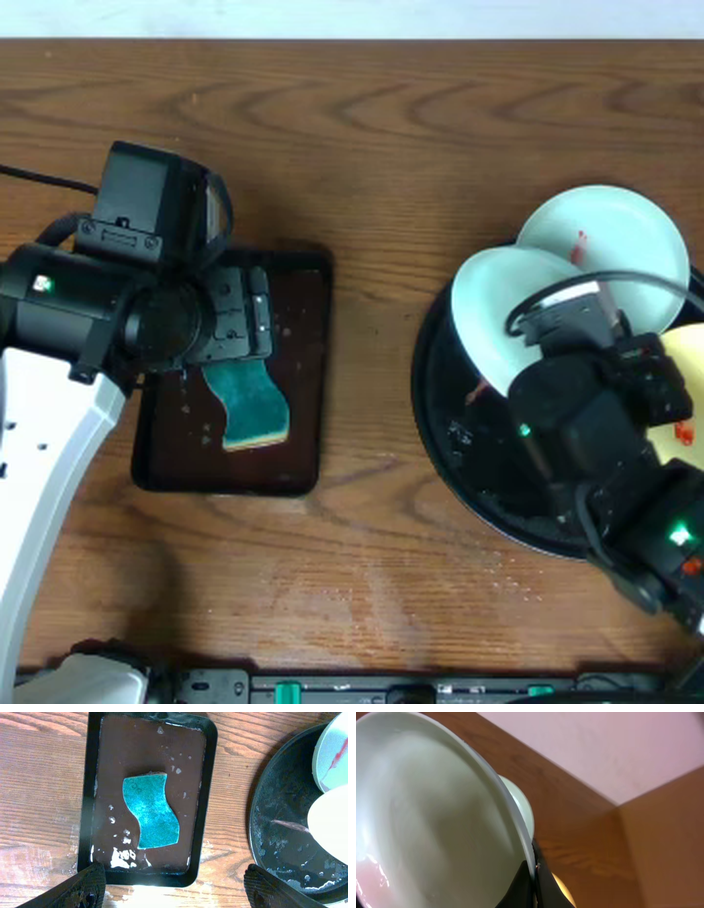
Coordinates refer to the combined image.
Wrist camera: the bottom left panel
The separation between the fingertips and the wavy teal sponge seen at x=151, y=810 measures 0.199 m.
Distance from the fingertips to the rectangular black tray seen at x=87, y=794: 0.221 m.
